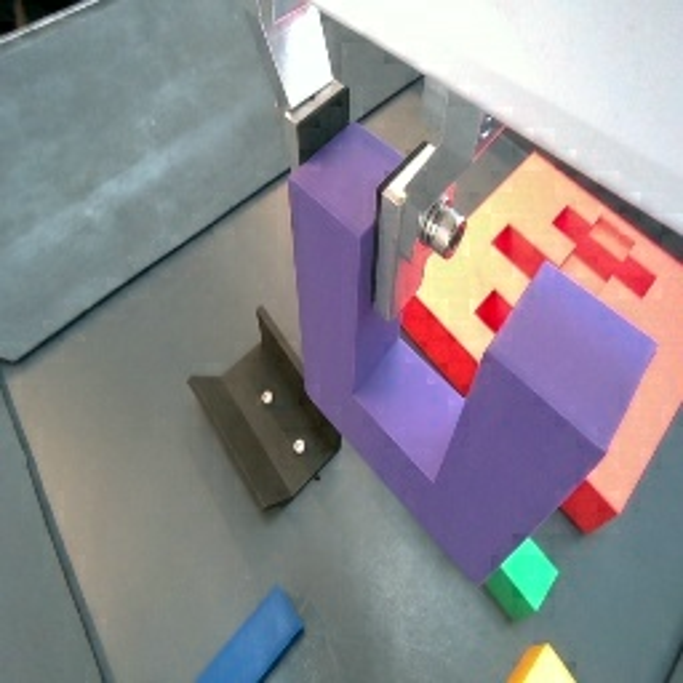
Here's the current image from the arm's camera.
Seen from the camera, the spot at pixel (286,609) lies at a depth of 31.2 cm.
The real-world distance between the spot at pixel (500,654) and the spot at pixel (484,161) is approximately 44.8 cm.
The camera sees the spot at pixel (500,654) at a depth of 32.7 cm.
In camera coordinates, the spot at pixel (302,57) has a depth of 12.3 cm.
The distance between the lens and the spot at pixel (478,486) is 13.2 cm.
